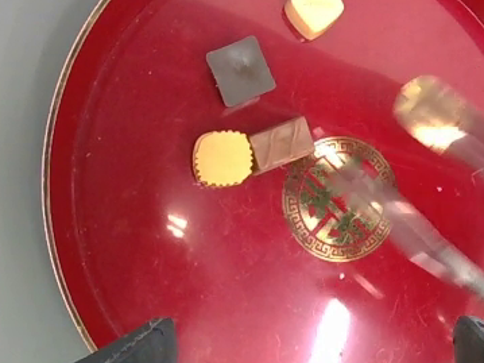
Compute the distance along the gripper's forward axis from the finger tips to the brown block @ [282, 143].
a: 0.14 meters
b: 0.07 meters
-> a
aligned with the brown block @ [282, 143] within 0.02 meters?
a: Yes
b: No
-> b
